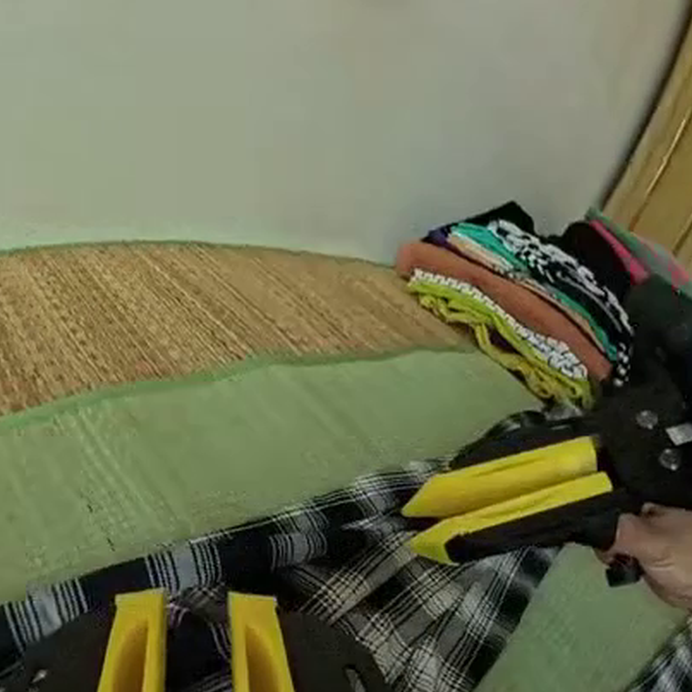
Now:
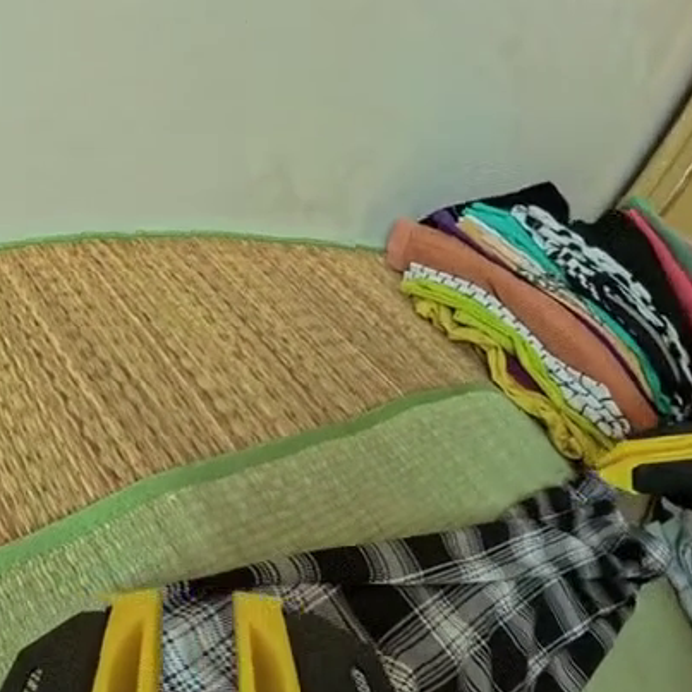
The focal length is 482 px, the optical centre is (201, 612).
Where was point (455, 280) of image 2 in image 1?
[447, 279]
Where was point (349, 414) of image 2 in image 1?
[375, 351]
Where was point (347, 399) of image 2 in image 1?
[373, 344]
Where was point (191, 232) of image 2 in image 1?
[256, 246]
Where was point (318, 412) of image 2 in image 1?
[354, 347]
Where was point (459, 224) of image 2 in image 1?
[448, 238]
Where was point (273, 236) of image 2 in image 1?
[312, 252]
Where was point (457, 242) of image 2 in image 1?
[447, 252]
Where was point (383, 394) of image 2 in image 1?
[398, 344]
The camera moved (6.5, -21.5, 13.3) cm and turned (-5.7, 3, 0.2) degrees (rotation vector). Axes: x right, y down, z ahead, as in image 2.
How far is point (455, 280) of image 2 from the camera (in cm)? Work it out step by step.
Match in image 1: (447, 279)
Lens distortion: too large to triangulate
Estimated depth ≈ 49.0 cm
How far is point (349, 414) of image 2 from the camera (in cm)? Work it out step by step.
Match in image 1: (375, 351)
Lens distortion: too large to triangulate
Estimated depth ≈ 37.8 cm
